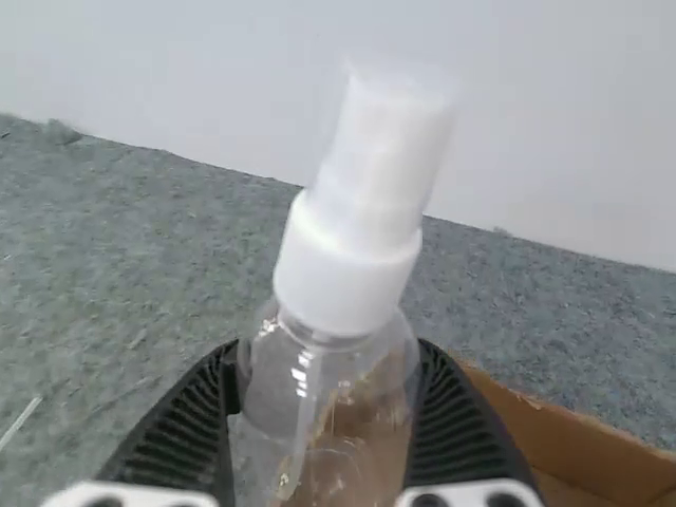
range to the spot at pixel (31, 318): 34.8 cm
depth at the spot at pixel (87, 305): 36.4 cm
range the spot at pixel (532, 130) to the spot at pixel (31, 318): 43.6 cm
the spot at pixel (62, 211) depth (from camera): 43.7 cm
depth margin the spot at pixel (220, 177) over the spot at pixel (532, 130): 7.6 cm
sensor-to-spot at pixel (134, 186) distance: 48.3 cm
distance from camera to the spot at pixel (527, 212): 48.4 cm
